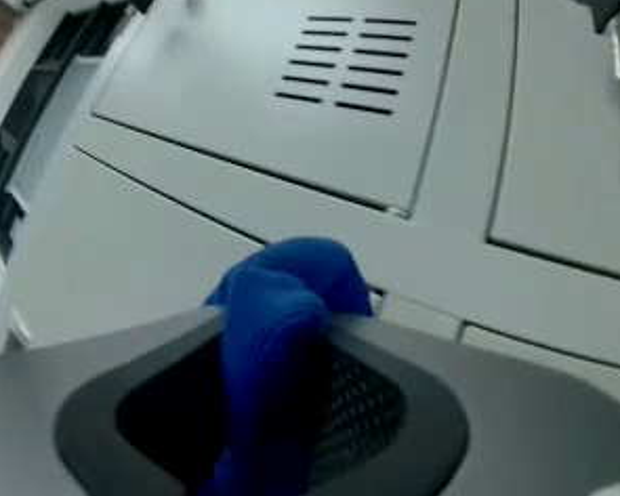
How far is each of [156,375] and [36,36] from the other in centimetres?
382.4

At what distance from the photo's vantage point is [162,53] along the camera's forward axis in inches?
7.39

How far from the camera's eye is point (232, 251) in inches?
5.70

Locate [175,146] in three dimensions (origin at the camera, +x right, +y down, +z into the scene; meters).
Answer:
(-0.079, -0.057, 0.167)

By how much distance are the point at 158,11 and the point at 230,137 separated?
174 mm

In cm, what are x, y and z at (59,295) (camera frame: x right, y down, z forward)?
(-16.8, 4.3, 18.6)

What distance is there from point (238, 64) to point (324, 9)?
6.1 centimetres

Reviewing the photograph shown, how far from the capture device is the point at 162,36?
0.628 ft

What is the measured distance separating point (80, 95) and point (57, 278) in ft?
7.74

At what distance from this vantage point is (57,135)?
5.693 feet

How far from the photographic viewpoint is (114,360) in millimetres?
70

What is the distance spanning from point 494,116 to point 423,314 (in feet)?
0.27

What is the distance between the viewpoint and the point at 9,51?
1947 mm

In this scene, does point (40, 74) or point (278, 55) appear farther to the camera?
point (40, 74)

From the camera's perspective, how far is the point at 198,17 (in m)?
0.18

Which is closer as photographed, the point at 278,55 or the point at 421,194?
the point at 421,194

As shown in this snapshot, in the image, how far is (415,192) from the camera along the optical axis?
121mm

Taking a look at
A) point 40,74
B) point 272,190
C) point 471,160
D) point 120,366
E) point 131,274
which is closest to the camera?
point 120,366

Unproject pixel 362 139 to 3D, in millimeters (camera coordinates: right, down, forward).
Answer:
(23, -45, 130)

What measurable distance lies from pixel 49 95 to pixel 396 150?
2909 millimetres

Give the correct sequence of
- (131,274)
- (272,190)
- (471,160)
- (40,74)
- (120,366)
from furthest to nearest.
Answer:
(40,74), (131,274), (272,190), (471,160), (120,366)

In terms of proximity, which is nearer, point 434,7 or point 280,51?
point 434,7

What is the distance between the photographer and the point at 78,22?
6.851ft
